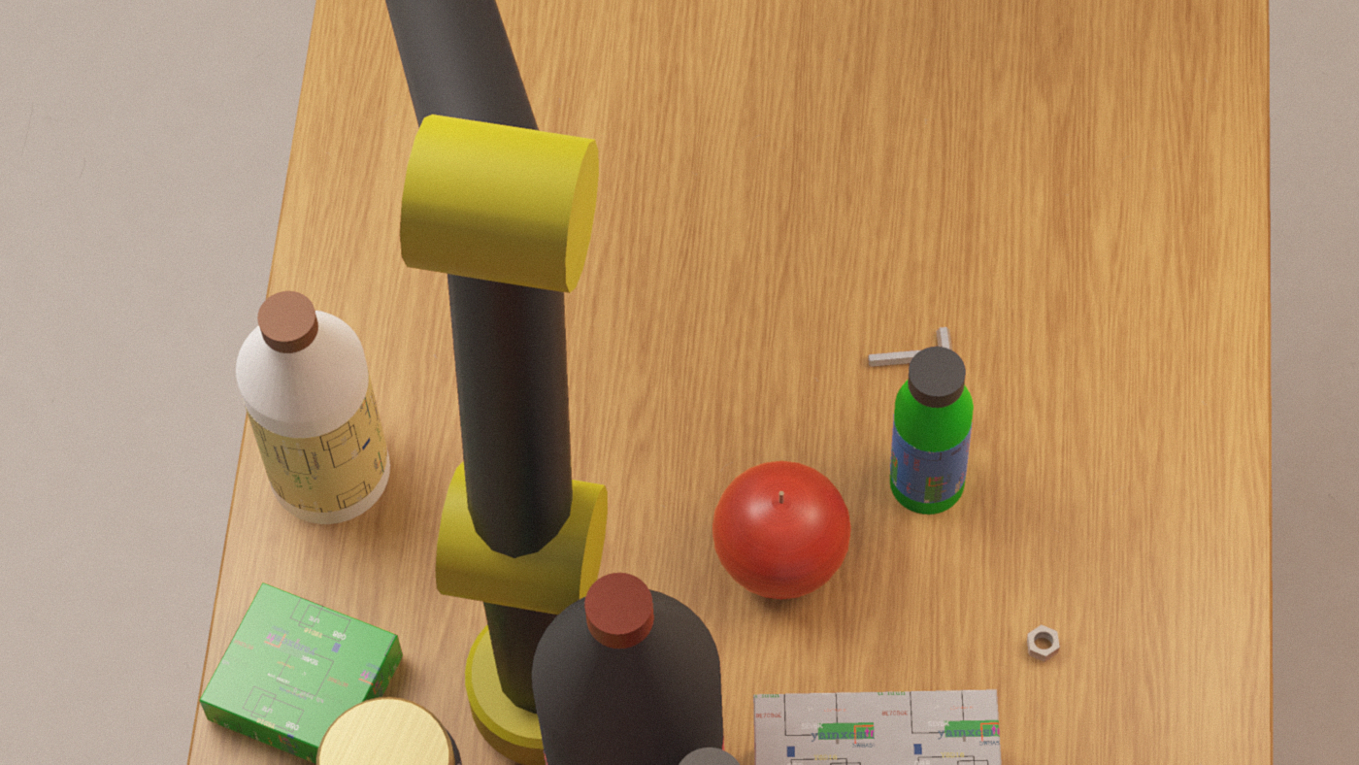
In camera coordinates, the box seen at 297,671 has a depth of 1.69m.
Along the camera's viewing axis, the bottle seen at 931,433 is 1.67m out.
Between pixel 1167,22 and pixel 516,628, the one that lies farther from the camera is pixel 1167,22.
Seen from the camera, the nut seen at 1045,634 lies at a depth of 1.71m.
The estimated distance from pixel 302,509 to the nut seen at 1045,634 is 0.42m.
The depth of pixel 302,509 is 1.75m.
The range from the camera to pixel 241,420 is 2.53m.
Relative to the camera, pixel 286,722 sits at a depth of 1.67m.
